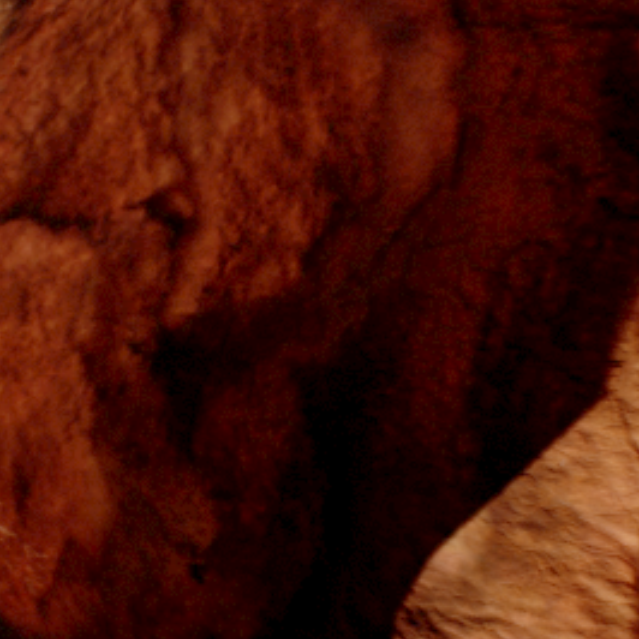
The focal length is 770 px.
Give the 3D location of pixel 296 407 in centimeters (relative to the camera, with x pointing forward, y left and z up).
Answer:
(302, 9, -34)

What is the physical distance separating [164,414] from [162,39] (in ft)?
5.87

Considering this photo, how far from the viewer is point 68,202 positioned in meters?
3.24

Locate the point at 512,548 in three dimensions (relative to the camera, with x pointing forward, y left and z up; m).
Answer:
(2.40, -0.60, -0.72)

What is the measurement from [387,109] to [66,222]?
4.68 ft

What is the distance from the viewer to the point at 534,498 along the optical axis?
2419mm

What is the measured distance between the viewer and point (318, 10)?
11.5 ft

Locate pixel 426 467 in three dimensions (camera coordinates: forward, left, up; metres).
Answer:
(2.79, -0.39, -0.54)

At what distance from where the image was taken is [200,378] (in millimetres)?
2937

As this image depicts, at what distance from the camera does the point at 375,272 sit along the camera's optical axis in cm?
313

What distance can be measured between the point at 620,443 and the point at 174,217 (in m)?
1.92

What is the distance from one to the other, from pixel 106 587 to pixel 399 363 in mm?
1421

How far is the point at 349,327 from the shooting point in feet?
10.1

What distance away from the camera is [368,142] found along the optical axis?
3.22 meters

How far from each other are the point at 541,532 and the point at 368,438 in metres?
0.83

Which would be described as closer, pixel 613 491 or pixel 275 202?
pixel 613 491

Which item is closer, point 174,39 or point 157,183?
point 157,183

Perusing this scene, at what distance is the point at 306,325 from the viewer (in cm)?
306

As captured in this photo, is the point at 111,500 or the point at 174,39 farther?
the point at 174,39

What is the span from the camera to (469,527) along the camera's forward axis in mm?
2562

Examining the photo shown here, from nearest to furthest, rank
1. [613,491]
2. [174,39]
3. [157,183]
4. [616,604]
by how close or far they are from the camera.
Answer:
[616,604] < [613,491] < [157,183] < [174,39]

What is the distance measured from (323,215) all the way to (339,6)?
3.46ft

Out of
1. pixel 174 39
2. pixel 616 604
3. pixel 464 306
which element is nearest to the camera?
pixel 616 604
